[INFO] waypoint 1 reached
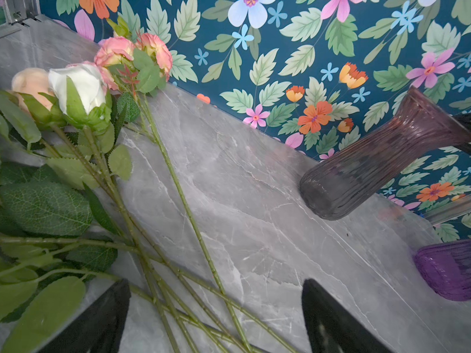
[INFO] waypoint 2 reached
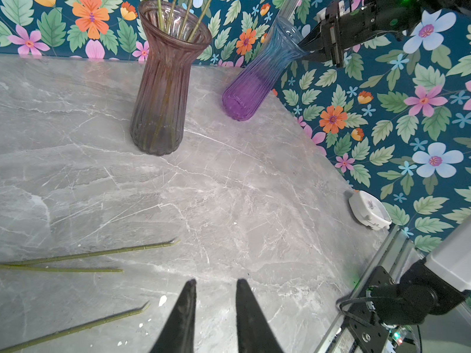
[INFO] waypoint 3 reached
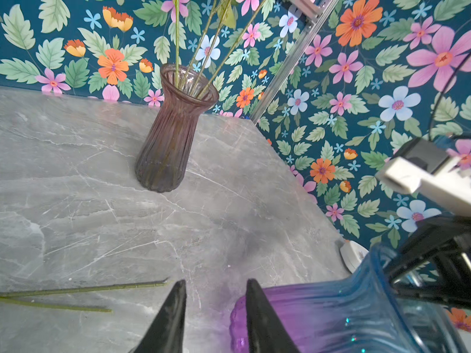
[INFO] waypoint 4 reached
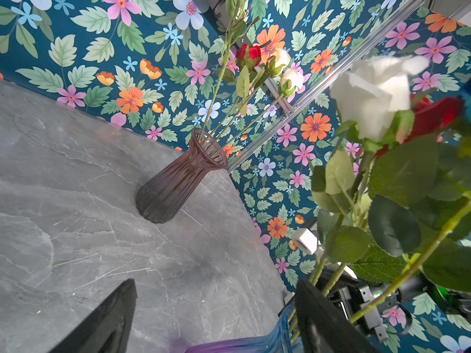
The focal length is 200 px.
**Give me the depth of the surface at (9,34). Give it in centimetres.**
In camera coordinates, the surface at (9,34) has a depth of 33.3 cm.

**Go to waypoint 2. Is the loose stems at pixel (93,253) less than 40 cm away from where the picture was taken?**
yes

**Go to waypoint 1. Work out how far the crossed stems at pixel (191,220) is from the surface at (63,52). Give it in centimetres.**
Taking depth into account, the crossed stems at pixel (191,220) and the surface at (63,52) are 33.6 cm apart.

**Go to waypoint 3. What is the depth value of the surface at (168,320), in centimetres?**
The distance between the lens and the surface at (168,320) is 6.2 cm.

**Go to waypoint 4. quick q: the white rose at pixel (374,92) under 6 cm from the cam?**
no

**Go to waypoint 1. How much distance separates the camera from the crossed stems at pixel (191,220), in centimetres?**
The crossed stems at pixel (191,220) lies at roughly 23.8 cm from the camera.

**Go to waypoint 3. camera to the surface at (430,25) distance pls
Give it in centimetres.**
From the lens, the surface at (430,25) is about 54.7 cm away.

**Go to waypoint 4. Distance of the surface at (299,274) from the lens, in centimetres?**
From where the picture was taken, the surface at (299,274) is about 84.1 cm away.

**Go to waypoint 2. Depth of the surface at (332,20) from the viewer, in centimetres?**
From the lens, the surface at (332,20) is about 39.4 cm away.

